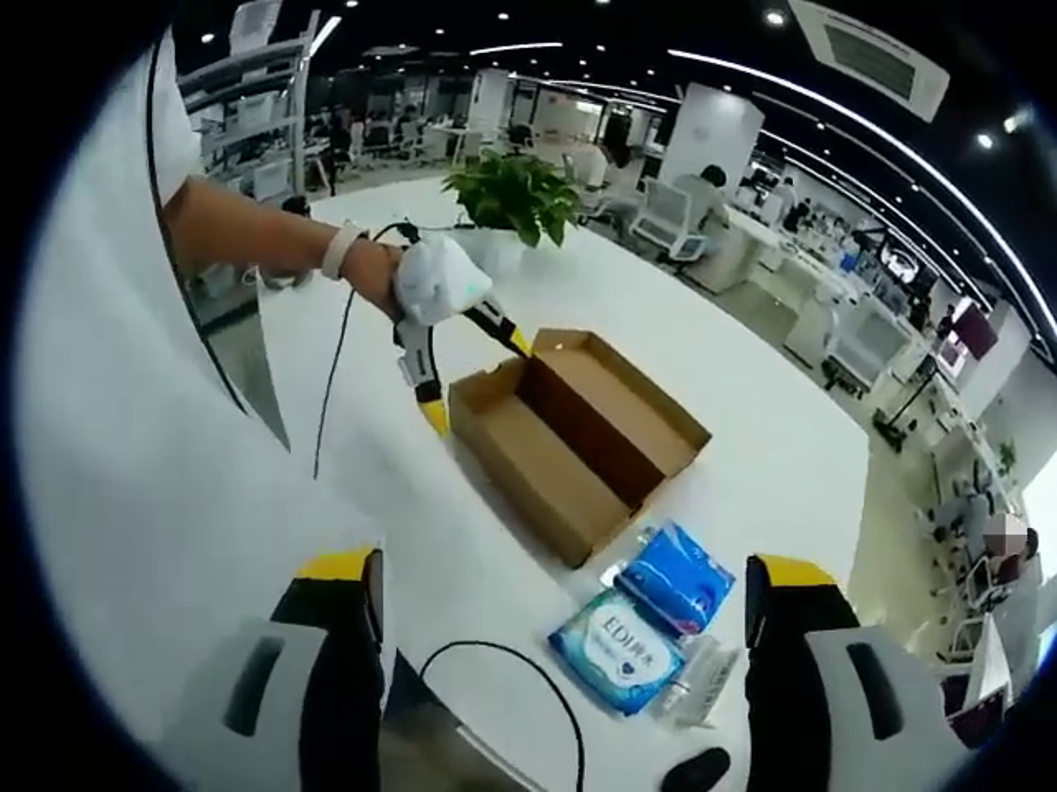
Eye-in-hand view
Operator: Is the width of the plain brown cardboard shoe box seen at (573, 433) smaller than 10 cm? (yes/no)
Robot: no
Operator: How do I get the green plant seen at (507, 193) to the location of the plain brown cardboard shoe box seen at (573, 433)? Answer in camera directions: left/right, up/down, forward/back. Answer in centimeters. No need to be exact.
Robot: 14 cm right, then 55 cm down, then 19 cm back
